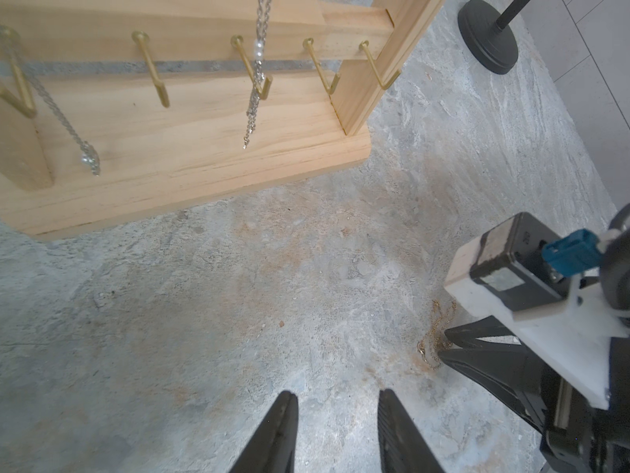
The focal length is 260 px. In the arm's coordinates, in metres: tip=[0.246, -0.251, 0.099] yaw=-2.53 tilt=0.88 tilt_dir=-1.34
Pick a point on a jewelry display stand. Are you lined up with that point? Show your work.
Jewelry display stand: at (174, 160)
Spot straight below the gripper: (281, 374)
Offset right in the image ≈ -0.080 m
Offset up in the image ≈ 0.122 m
Image right, in the arm's axes = (cos(yaw), sin(yaw)) = (cos(-2.53), sin(-2.53)) = (-0.819, -0.574)
Image up, in the arm's axes = (-sin(yaw), cos(yaw)) = (0.574, -0.819)
Move = offset right × image right + offset up × image up = -0.080 × (-0.819, -0.574) + 0.122 × (0.574, -0.819) = (0.136, -0.054) m
Target = tip + move = (0.246, -0.251) + (0.136, -0.054) = (0.382, -0.305) m
Distance to move = √(0.136² + (-0.054)²) = 0.146 m
Lined up (within 0.02 m)? 0.146 ≥ 0.02, so no
